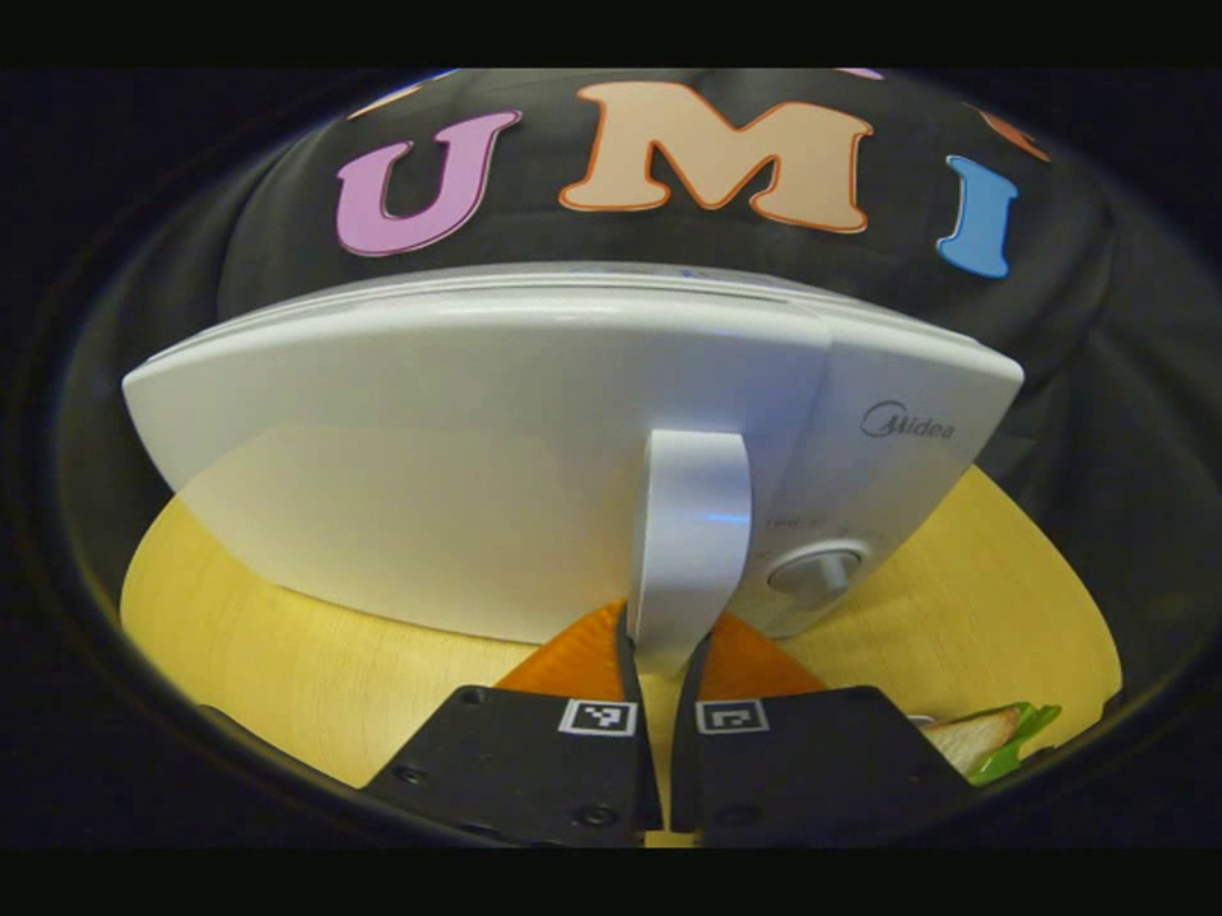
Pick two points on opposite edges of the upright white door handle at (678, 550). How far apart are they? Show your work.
Real size ~ 2.5 cm
Endpoints: (636, 546), (746, 558)
Size in the image = sqrt((746 - 636)**2 + (558 - 546)**2) = 111 px
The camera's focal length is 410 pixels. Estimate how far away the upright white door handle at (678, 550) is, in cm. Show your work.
Depth = focal length * real size / size in the image = 410 * 2.5 / 111 = 9.2 cm
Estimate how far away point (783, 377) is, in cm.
9.0
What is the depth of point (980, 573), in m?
0.293
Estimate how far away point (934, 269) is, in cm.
40.2
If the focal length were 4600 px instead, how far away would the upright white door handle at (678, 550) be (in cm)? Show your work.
Depth = focal length * real size / size in the image = 4600 * 2.5 / 111 = 103.6 cm
